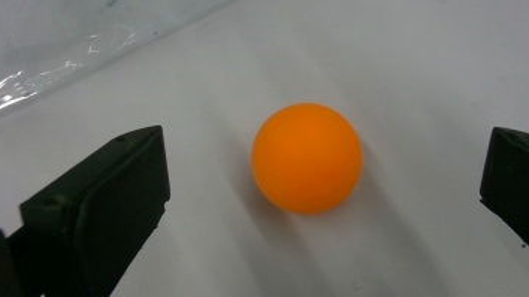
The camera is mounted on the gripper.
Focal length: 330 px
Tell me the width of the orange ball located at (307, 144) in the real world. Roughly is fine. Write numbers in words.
four centimetres
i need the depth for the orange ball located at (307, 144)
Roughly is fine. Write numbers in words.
ten centimetres
